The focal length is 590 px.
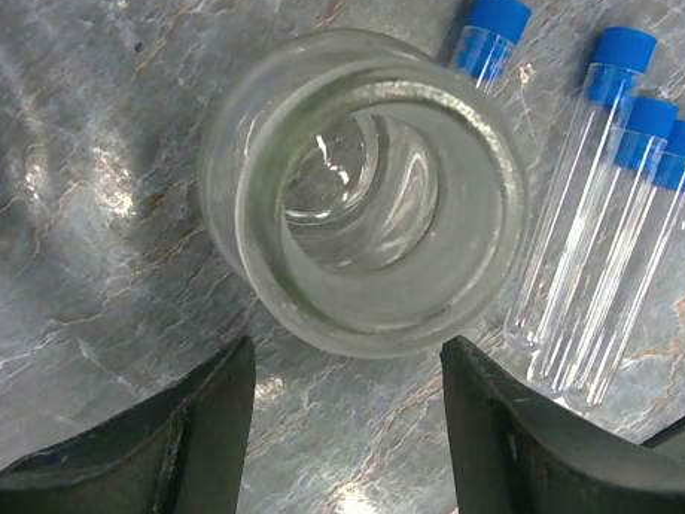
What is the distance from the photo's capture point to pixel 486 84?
0.14 metres

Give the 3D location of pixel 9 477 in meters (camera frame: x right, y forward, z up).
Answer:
(-0.038, 0.066, -0.025)

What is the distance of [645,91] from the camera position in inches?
6.00

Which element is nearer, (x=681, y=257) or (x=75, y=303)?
(x=75, y=303)

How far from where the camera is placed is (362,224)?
0.15 meters

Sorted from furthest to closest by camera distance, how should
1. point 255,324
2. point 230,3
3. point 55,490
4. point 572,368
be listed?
point 572,368 → point 255,324 → point 230,3 → point 55,490

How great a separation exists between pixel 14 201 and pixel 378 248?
0.09 m

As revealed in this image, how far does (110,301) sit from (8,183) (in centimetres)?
3.5

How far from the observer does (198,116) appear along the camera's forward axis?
0.14m

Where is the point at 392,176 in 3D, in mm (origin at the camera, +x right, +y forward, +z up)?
(12, 145, 20)

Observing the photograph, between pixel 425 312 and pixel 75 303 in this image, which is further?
pixel 75 303

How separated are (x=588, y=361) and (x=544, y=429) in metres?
0.10

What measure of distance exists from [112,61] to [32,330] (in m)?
0.07

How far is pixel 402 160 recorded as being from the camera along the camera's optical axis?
0.14 m

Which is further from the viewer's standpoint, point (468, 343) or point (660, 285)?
point (660, 285)

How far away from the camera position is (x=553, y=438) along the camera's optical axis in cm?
8.2

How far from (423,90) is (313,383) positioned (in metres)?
0.11

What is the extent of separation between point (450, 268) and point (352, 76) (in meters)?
0.03

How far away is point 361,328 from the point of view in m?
0.07

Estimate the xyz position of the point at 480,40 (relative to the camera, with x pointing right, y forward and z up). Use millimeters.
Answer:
(31, 132, 49)

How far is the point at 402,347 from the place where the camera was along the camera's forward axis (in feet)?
0.24

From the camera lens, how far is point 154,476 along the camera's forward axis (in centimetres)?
7.5

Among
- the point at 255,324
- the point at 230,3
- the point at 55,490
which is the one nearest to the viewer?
the point at 55,490
